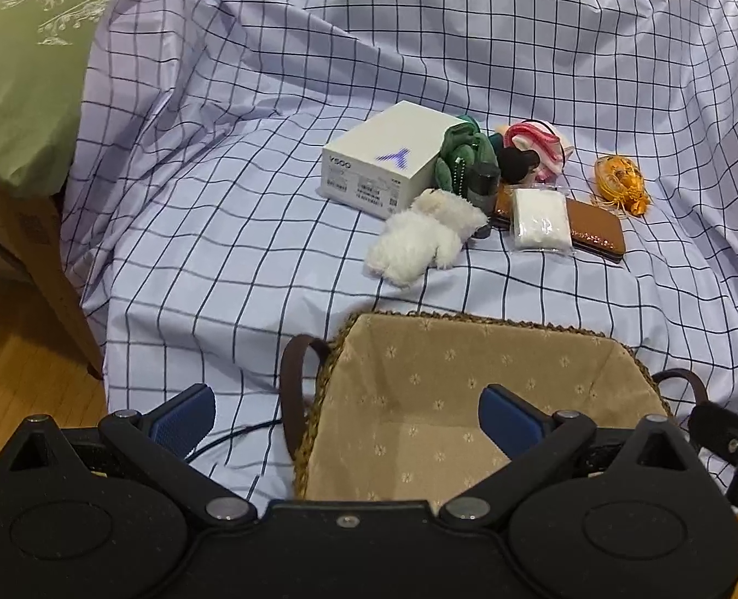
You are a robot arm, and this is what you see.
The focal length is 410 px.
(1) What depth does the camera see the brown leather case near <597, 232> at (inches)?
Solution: Approximately 14.4 in.
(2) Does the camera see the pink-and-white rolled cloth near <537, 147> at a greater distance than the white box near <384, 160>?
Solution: Yes.
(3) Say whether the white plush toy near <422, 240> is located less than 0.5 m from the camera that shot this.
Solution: Yes.
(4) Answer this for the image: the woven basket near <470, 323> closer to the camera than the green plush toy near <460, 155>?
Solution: Yes.
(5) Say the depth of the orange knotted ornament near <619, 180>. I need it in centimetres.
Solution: The camera is 42.5 cm from the orange knotted ornament near <619, 180>.
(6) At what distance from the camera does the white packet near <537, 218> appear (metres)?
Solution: 0.343 m from the camera.
